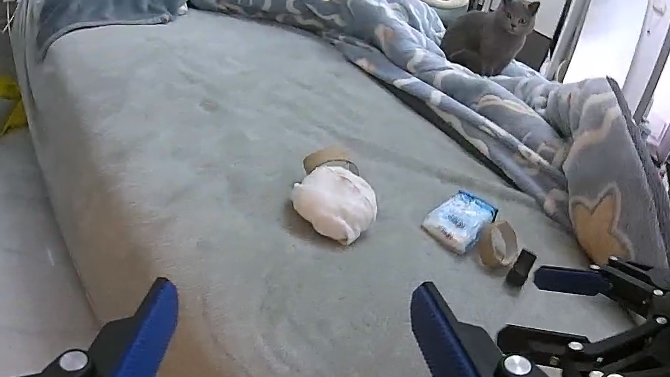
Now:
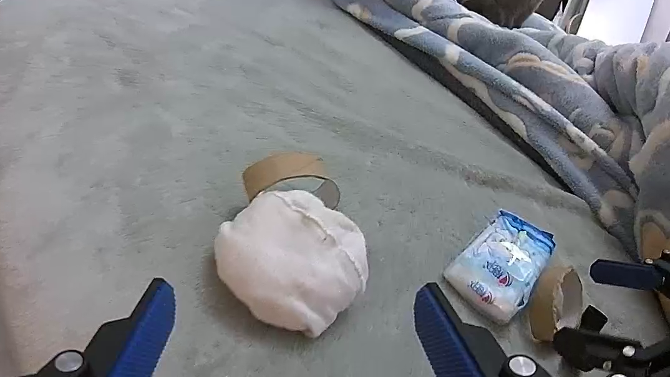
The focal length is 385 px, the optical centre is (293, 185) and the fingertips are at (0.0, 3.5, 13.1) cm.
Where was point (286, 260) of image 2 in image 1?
[334, 198]
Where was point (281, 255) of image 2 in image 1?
[331, 197]
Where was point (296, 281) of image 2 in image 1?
[340, 207]
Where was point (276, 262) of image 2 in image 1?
[329, 199]
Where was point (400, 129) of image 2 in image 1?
[395, 146]
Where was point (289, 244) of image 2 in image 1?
[335, 190]
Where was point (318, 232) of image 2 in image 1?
[350, 185]
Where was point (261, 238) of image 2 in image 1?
[320, 187]
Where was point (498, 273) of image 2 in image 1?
[455, 221]
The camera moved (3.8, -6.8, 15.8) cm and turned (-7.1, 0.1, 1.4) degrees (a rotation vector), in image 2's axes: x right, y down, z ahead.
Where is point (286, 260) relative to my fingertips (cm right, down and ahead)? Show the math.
In image 1: (334, 198)
Lens distortion: small
Without the rotation = (334, 198) rotated by (7.1, -0.1, -1.4) degrees = (333, 149)
Shift in y = 149 - 260 = -111 px
Pixels from centre = 149 - 185 = -36 px
Depth = (focal length × move down - pixels from centre × move ahead) / shift = (385 × (-6.8) - (-36) × 15.8) / (-111) = (-2618 - (-568.8)) / (-111) = -2049.2 / (-111) = 18.5 cm
Right of the camera = (x - centre x) × depth / focal length = (286 - 293) × 18.5 / 385 = -0.3 cm
Down from the camera = (y - centre y) × depth / focal length = (260 - 185) × 18.5 / 385 = 3.6 cm
From the fingertips = (right, down, depth) - fingertips = (-0.3, 3.6, 18.5) - (0.0, 3.5, 13.1) = (-0.3, 0.1, 5.4) cm
Between the fingers? no
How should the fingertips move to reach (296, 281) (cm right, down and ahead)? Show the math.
In image 1: (340, 207)
Lens distortion: small
Without the rotation = (340, 207) rotated by (7.1, -0.1, -1.4) degrees = (339, 158)
Shift in y = 158 - 281 = -123 px
Pixels from centre = 158 - 185 = -27 px
Depth = (focal length × move down - pixels from centre × move ahead) / shift = (385 × (-6.8) - (-27) × 15.8) / (-123) = (-2618 - (-426.6)) / (-123) = -2191.4 / (-123) = 17.8 cm
Right of the camera ≈ 0.2 cm
Down from the camera ≈ 4.6 cm
From the fingertips = (right, down, depth) - fingertips = (0.2, 4.6, 17.8) - (0.0, 3.5, 13.1) = (0.2, 1.1, 4.7) cm
Between the fingers? no
